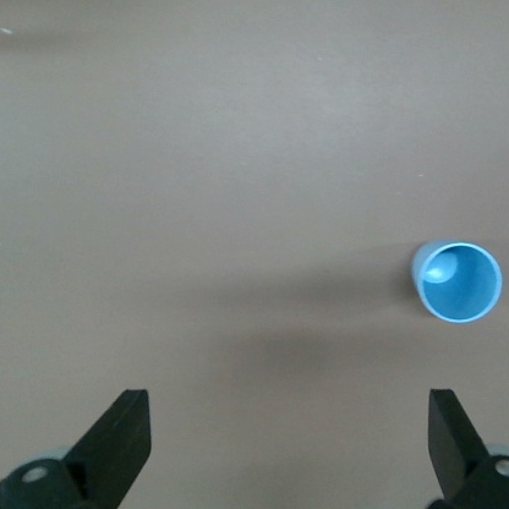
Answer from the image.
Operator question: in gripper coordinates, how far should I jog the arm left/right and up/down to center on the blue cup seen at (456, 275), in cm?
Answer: 16.6 cm right and 3.5 cm down
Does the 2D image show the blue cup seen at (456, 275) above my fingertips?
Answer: yes
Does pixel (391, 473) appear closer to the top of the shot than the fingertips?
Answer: no
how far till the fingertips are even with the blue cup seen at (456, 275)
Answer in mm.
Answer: about 380 mm
